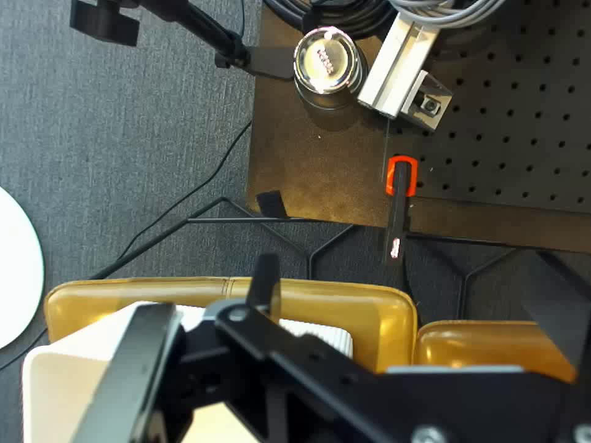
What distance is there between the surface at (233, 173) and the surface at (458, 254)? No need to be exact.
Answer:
0.7 metres
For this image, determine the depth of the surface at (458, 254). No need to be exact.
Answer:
1.2 metres
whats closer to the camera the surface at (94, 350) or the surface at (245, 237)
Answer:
The surface at (94, 350)
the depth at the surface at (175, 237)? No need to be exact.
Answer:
1.4 metres
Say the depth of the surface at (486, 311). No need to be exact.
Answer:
1.2 metres
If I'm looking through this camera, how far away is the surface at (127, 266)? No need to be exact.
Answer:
1.4 metres
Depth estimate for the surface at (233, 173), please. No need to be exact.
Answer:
1.3 metres
